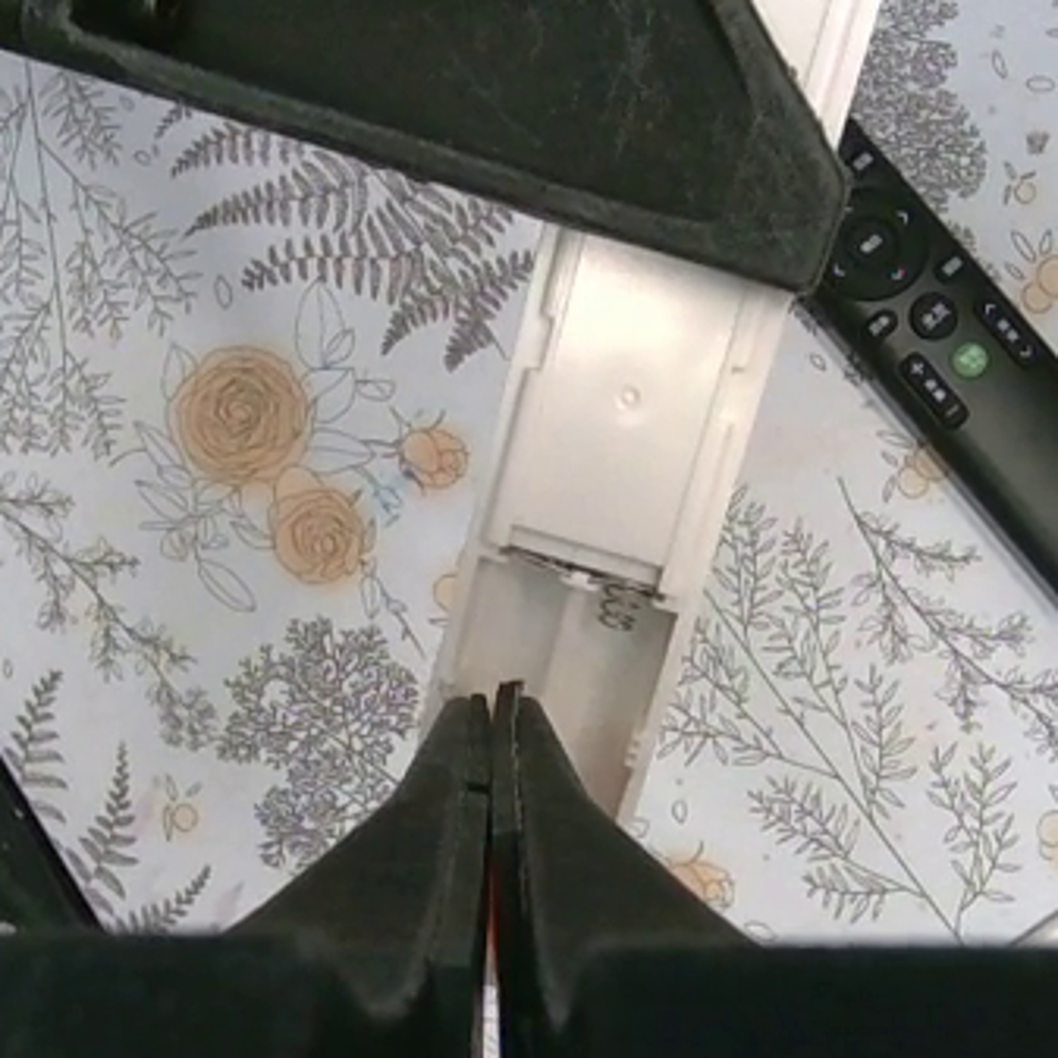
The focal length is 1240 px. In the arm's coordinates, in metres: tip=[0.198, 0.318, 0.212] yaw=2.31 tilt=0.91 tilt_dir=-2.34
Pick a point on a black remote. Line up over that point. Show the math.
Black remote: pixel (993, 365)
Where the gripper would land: (568, 657)
Error right in the image ≈ 0.112 m
Error up in the image ≈ 0.077 m
Image right, in the arm's axes = (cos(yaw), sin(yaw)) = (cos(2.31), sin(2.31)) = (-0.674, 0.739)
Image up, in the arm's axes = (-sin(yaw), cos(yaw)) = (-0.739, -0.674)
Move = error right * image right + error up * image up = 0.112 * (-0.674, 0.739) + 0.077 * (-0.739, -0.674) = (-0.132, 0.031) m
Target = tip + move = (0.198, 0.318) + (-0.132, 0.031) = (0.066, 0.349) m
Length of the move = sqrt((-0.132)^2 + 0.031^2) = 0.136 m
Lined up before moving (within 0.02 m)? 0.136 >= 0.02, so no
